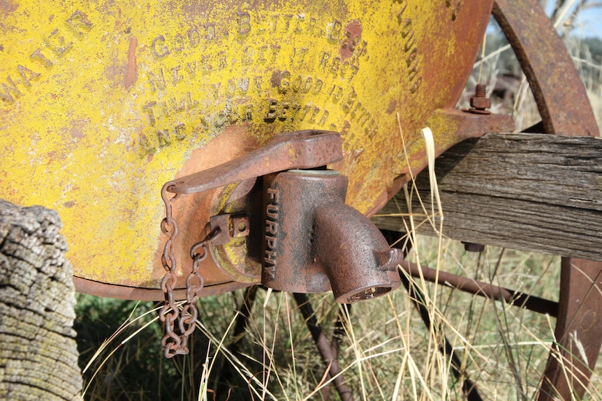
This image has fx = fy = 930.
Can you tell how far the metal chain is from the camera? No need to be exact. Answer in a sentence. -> From the viewpoint of this photo, the metal chain is 117 cm away.
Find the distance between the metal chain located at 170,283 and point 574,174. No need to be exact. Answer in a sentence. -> The 3D distance between the metal chain located at 170,283 and point 574,174 comes to 68 cm.
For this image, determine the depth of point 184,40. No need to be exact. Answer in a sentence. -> The estimated depth of point 184,40 from the camera is 112 cm.
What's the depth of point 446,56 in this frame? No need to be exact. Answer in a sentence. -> Point 446,56 appears at a camera distance of 141 cm.
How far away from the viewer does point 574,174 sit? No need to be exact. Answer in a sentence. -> Point 574,174 appears at a camera distance of 147 cm.
